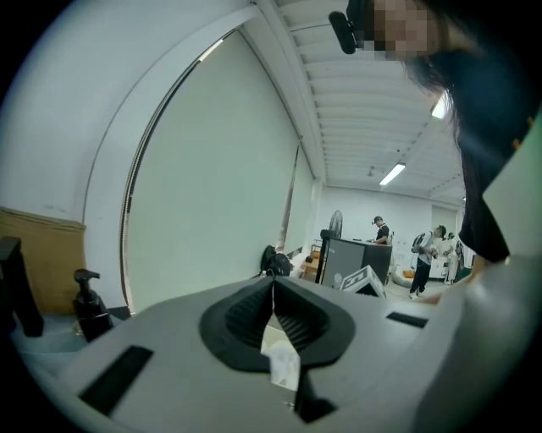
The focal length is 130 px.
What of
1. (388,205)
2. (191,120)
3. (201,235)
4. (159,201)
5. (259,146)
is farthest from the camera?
(388,205)

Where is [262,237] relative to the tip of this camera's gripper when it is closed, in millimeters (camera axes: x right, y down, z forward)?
(-113, 188, 1228)

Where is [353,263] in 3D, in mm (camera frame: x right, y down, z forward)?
(536, 325, 734)

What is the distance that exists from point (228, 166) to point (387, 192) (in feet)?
15.644

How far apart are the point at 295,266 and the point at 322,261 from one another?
105.9 centimetres

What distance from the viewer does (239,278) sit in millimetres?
1027

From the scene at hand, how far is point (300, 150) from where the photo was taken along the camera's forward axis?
2.093 meters

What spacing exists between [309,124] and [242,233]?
1.919m

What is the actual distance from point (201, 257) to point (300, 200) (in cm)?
210.9

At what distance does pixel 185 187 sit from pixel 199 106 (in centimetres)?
42.5

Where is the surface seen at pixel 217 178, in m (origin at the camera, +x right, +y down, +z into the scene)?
(-0.326, -0.216, 0.699)

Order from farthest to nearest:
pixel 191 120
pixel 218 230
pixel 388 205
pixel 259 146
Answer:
pixel 388 205
pixel 259 146
pixel 218 230
pixel 191 120

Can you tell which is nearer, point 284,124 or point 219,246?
point 219,246

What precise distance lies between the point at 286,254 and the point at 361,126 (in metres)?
2.629

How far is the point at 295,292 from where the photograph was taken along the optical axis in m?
0.076

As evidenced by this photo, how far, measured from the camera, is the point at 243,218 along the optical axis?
0.994 m

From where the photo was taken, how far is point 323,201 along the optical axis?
397.1 cm

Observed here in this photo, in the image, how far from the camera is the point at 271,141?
47.71 inches

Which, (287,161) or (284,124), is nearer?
(284,124)

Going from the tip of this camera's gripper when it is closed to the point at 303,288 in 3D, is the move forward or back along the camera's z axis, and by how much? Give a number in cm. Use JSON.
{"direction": "back", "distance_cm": 2.8}

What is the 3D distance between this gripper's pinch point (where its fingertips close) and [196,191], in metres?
0.640

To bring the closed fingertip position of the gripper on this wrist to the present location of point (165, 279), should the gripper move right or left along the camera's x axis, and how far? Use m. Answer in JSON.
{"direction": "left", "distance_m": 0.495}

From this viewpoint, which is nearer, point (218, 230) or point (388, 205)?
point (218, 230)

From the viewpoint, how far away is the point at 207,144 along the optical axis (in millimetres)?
586

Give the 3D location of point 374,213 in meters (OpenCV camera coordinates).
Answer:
(3.155, -0.035, 3.335)

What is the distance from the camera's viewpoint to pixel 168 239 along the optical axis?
46.5cm

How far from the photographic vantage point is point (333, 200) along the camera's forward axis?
387.1 centimetres
